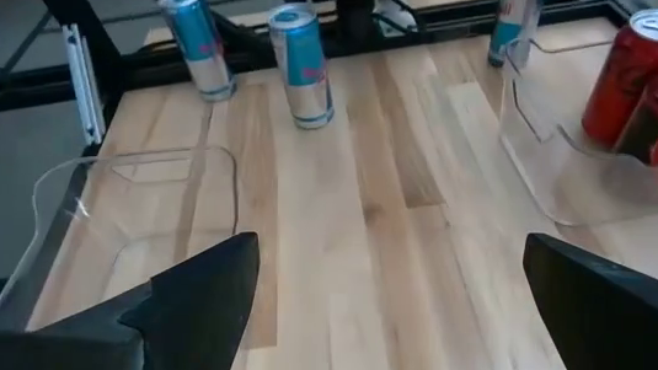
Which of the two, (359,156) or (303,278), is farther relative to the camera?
(359,156)

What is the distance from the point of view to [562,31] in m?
0.557

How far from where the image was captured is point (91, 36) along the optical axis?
1.784ft

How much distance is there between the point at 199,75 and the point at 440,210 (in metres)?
0.353

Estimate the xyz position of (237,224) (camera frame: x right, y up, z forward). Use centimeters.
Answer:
(-9.2, -4.0, 41.7)

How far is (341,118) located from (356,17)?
0.162 metres

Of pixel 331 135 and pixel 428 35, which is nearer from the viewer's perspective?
pixel 331 135

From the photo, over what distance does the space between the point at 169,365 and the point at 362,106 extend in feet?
1.536

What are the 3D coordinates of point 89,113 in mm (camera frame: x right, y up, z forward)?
(-312, 93, 539)

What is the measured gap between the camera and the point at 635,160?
0.887 ft

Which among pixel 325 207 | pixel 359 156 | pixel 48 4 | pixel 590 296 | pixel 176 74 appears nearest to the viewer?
pixel 590 296

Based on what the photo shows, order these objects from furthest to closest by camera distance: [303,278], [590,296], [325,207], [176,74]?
[176,74]
[325,207]
[303,278]
[590,296]

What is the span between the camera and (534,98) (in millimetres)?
475

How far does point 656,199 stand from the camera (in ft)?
1.167

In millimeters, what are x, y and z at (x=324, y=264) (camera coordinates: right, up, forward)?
(-4, -74, 372)

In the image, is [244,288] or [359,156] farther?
[359,156]

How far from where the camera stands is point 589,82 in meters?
0.479

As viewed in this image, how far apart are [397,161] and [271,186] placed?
0.466 ft

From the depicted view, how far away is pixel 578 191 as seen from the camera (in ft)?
1.246

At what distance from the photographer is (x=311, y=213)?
1.353ft

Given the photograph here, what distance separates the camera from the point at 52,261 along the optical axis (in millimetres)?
422

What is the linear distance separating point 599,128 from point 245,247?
431 mm

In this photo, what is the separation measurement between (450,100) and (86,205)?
17.56 inches
